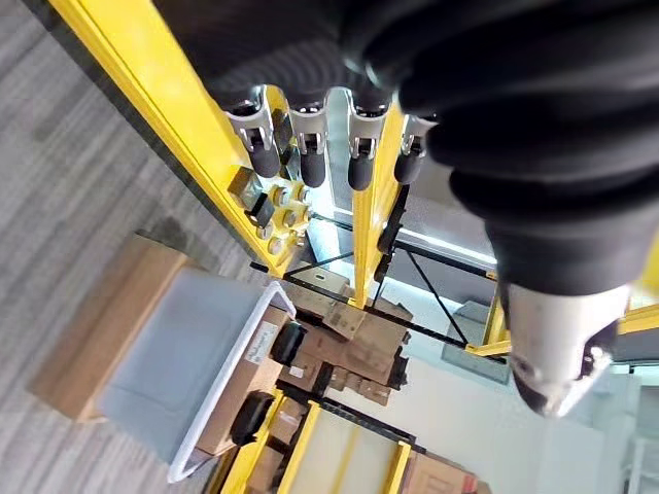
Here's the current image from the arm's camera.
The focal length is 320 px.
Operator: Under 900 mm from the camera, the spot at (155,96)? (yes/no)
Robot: yes
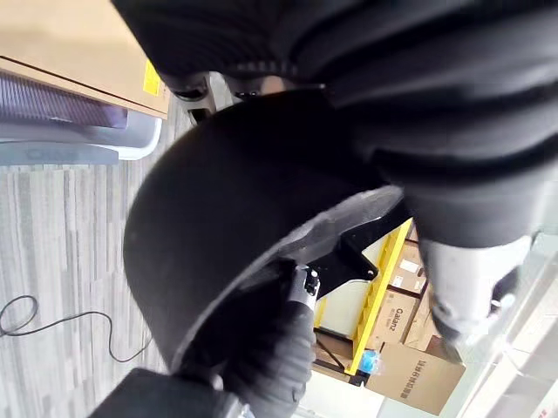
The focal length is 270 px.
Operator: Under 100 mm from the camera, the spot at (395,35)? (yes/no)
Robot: yes
